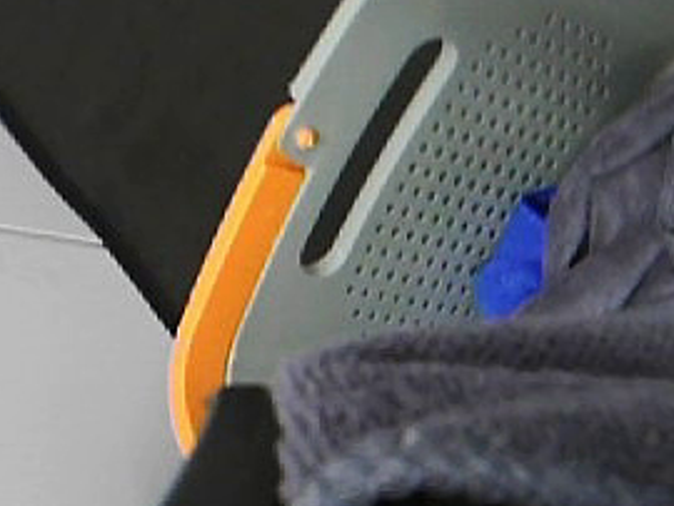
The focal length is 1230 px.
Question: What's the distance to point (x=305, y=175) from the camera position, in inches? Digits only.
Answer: 18.9

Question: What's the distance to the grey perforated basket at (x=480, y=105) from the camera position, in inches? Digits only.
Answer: 20.3

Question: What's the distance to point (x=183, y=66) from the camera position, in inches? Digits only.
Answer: 33.4

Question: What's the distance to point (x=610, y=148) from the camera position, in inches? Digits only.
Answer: 20.6

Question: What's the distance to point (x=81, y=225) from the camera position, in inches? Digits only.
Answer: 35.4

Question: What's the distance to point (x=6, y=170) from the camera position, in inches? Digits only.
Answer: 35.9

